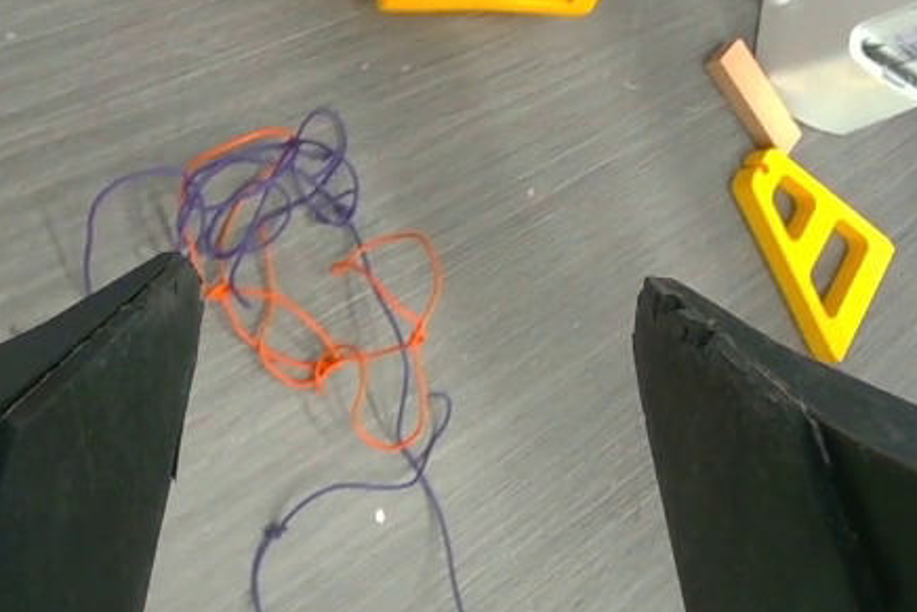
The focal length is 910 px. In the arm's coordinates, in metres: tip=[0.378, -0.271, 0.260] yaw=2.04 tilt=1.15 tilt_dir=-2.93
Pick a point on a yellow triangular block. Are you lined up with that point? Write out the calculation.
Yellow triangular block: pixel (770, 177)
Spot straight below the gripper: (117, 338)
Gap right in the image ≈ 0.364 m
Gap up in the image ≈ 0.100 m
Image right, in the arm's axes = (cos(yaw), sin(yaw)) = (cos(2.04), sin(2.04)) = (-0.452, 0.892)
Image up, in the arm's axes = (-sin(yaw), cos(yaw)) = (-0.892, -0.452)
Move = gap right × image right + gap up × image up = 0.364 × (-0.452, 0.892) + 0.100 × (-0.892, -0.452) = (-0.254, 0.279) m
Target = tip + move = (0.378, -0.271) + (-0.254, 0.279) = (0.124, 0.008) m
Length of the move = √((-0.254)² + 0.279²) = 0.377 m
Lined up (within 0.02 m)? 0.377 ≥ 0.02, so no
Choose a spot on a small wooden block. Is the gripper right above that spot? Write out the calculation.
Small wooden block: pixel (732, 70)
Spot straight below the gripper: (117, 338)
Gap right in the image ≈ 0.338 m
Gap up in the image ≈ 0.163 m
Image right, in the arm's axes = (cos(yaw), sin(yaw)) = (cos(2.04), sin(2.04)) = (-0.452, 0.892)
Image up, in the arm's axes = (-sin(yaw), cos(yaw)) = (-0.892, -0.452)
Move = gap right × image right + gap up × image up = 0.338 × (-0.452, 0.892) + 0.163 × (-0.892, -0.452) = (-0.298, 0.228) m
Target = tip + move = (0.378, -0.271) + (-0.298, 0.228) = (0.080, -0.043) m
Length of the move = √((-0.298)² + 0.228²) = 0.375 m
Lined up (within 0.02 m)? 0.375 ≥ 0.02, so no
